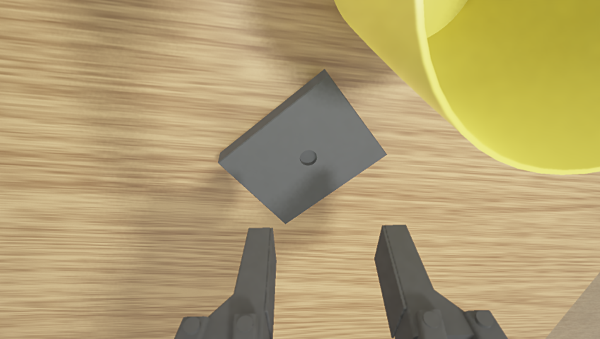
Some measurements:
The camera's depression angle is 59 deg.
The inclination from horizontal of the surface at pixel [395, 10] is 87 deg.
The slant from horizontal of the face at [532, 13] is 86 deg.
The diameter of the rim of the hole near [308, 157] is 0.010 m.
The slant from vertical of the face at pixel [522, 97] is 4 deg.
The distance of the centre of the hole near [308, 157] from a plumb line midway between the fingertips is 0.005 m.
